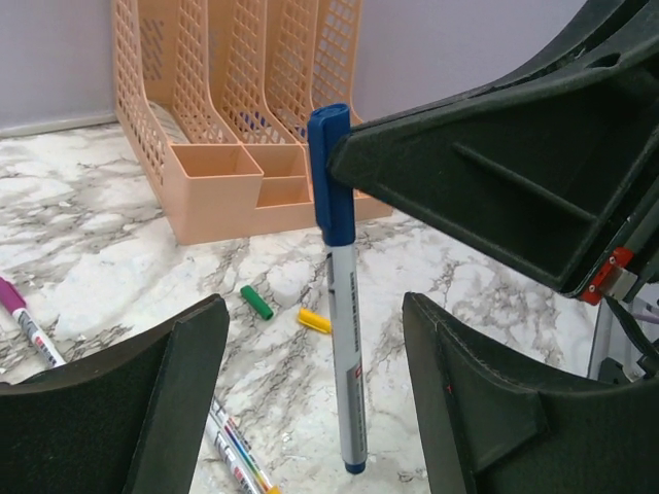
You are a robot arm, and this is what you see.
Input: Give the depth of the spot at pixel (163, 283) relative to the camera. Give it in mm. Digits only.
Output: 394
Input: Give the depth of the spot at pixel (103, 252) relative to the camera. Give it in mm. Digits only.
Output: 399
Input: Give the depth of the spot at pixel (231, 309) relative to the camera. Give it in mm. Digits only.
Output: 396
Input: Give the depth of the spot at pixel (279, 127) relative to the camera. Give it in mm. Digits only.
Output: 540
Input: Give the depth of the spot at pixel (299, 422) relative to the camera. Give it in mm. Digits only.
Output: 330
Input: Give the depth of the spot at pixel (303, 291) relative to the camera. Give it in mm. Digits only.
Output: 445
